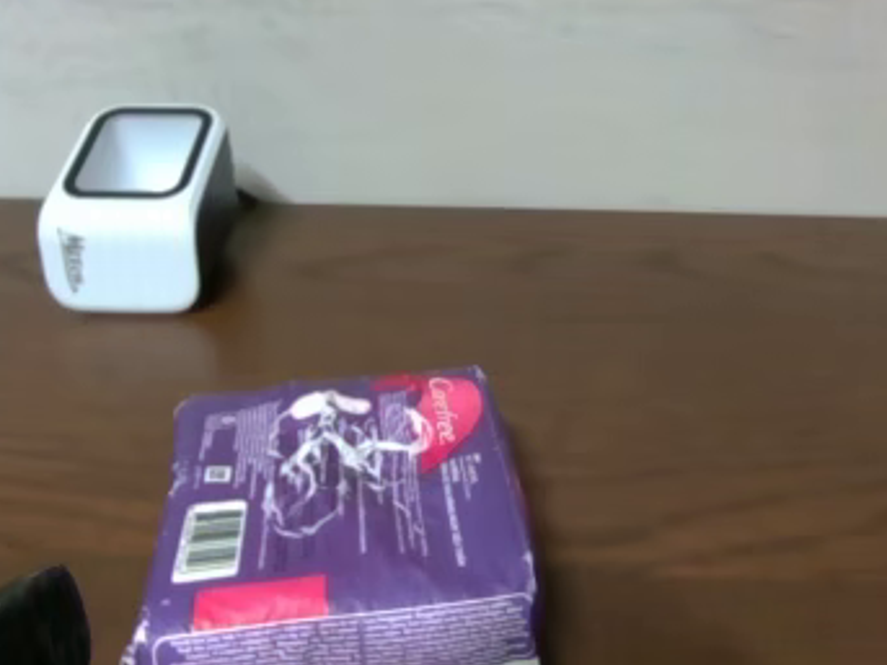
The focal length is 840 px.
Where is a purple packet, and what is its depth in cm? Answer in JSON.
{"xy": [345, 552], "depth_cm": 23.7}
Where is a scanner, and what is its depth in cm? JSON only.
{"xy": [140, 210], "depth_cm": 44.4}
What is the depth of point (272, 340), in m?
0.452
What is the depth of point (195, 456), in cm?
27.5
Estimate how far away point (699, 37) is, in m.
0.534
